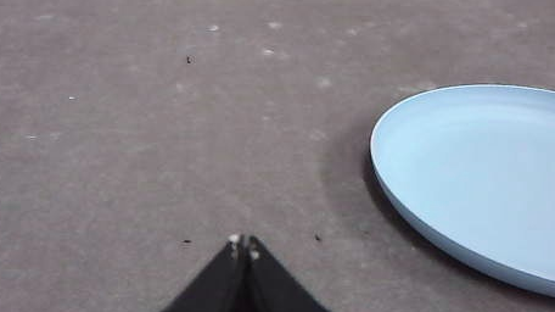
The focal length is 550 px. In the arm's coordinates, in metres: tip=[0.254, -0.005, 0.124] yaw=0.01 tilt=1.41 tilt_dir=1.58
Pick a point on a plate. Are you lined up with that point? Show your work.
Plate: pixel (510, 180)
Spot straight below the gripper: below the image
Offset right in the image ≈ 0.167 m
Offset up in the image ≈ 0.188 m
Image right, in the arm's axes = (cos(yaw), sin(yaw)) = (cos(0.01), sin(0.01)) = (1.000, 0.010)
Image up, in the arm's axes = (-sin(yaw), cos(yaw)) = (-0.010, 1.000)
Move = offset right × image right + offset up × image up = 0.167 × (1.000, 0.010) + 0.188 × (-0.010, 1.000) = (0.165, 0.190) m
Target = tip + move = (0.254, -0.005) + (0.165, 0.190) = (0.419, 0.185) m
Distance to move = √(0.165² + 0.190²) = 0.252 m
Lined up (within 0.02 m)? 0.252 ≥ 0.02, so no
